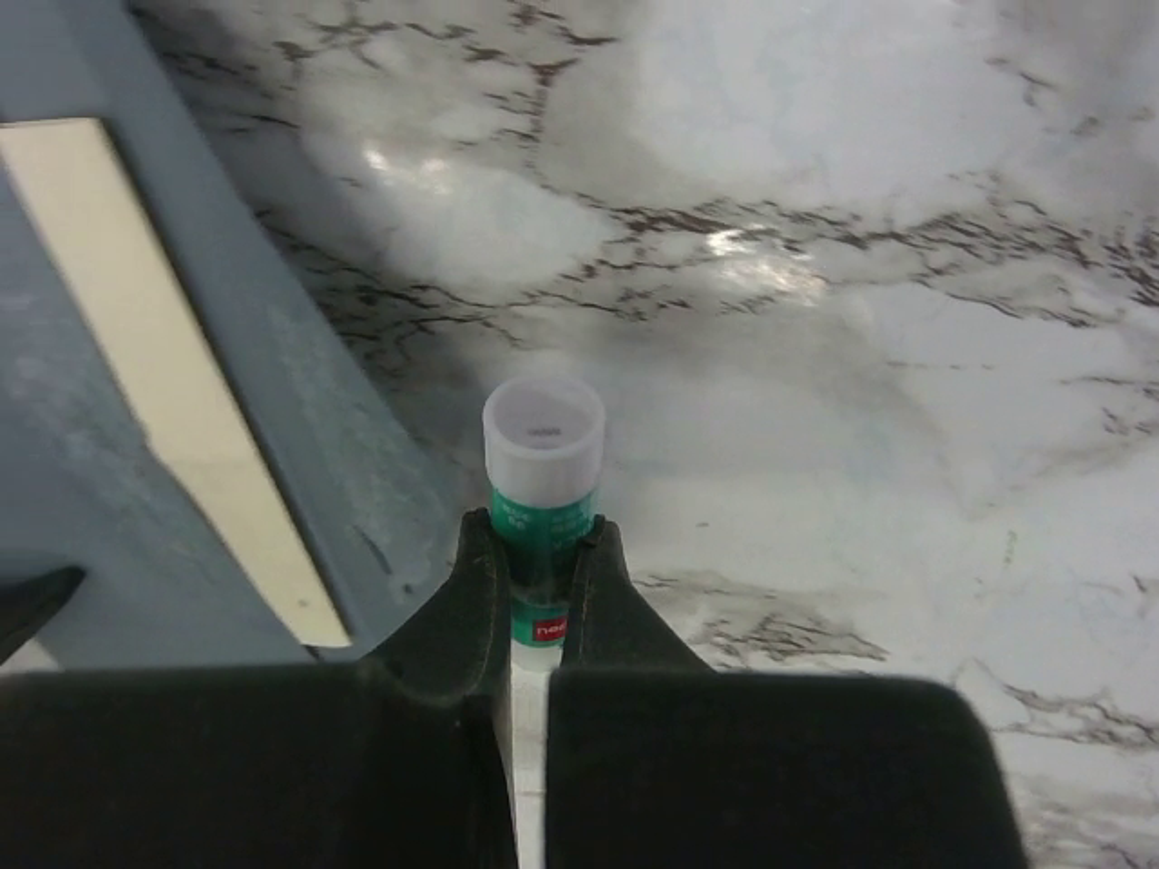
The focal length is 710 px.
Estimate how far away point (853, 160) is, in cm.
12.0
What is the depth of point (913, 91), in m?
0.11
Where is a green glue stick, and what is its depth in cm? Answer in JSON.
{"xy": [540, 420], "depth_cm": 11.0}
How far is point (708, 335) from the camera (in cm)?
14.3
